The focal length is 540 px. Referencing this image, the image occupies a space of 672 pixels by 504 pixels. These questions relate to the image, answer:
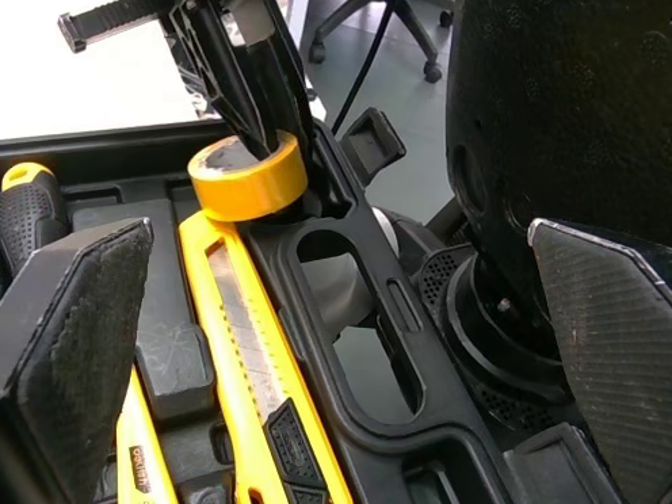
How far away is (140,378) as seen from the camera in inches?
7.12

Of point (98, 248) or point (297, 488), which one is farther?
point (297, 488)

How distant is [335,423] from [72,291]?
0.423 feet

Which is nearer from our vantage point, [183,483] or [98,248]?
[98,248]

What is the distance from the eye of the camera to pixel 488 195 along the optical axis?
0.223 metres

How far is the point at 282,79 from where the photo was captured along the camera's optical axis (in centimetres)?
20.8

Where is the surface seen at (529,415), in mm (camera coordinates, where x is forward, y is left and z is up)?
(295, -107, -91)

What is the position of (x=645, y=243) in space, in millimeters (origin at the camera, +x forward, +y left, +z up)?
(81, -46, 1)

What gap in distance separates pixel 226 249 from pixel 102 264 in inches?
5.89

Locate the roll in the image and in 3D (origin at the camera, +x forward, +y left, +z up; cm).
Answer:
(247,175), at (20.5, 3.4, 2.9)

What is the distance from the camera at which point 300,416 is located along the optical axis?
0.179m

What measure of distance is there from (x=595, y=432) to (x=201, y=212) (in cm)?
18.5

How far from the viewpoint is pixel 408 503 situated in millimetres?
162

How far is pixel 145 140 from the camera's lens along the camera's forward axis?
0.235 meters

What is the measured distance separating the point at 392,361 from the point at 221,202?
0.302ft

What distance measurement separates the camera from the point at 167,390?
0.575ft

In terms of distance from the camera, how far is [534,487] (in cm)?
17.0

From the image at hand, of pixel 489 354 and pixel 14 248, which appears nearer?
pixel 14 248
